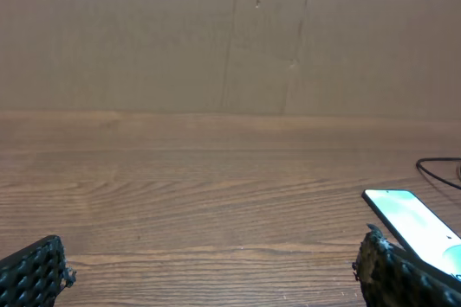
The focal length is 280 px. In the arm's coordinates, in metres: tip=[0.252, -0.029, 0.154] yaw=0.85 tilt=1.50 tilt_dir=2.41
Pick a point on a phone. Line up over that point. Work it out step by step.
Phone: pixel (423, 233)
Spot straight below the gripper: below the picture
Error right in the picture ≈ 0.285 m
Error up in the picture ≈ 0.179 m
Picture right, in the arm's axes = (cos(yaw), sin(yaw)) = (cos(0.85), sin(0.85)) = (0.660, 0.751)
Picture up, in the arm's axes = (-sin(yaw), cos(yaw)) = (-0.751, 0.660)
Move = error right × picture right + error up × picture up = 0.285 × (0.660, 0.751) + 0.179 × (-0.751, 0.660) = (0.054, 0.332) m
New position = tip + move = (0.252, -0.029) + (0.054, 0.332) = (0.306, 0.303) m
Length of the move = √(0.054² + 0.332²) = 0.336 m
Lined up before the move (within 0.02 m)? 0.336 ≥ 0.02, so no
